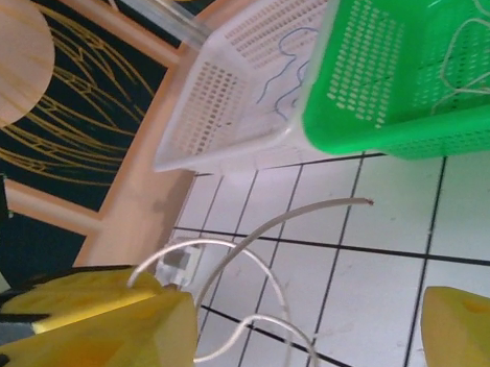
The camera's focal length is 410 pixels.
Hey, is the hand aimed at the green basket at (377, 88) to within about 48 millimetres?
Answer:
no
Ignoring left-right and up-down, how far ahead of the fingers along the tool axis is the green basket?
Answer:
341 millimetres
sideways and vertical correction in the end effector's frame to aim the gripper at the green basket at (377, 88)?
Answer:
right by 78 millimetres and down by 50 millimetres
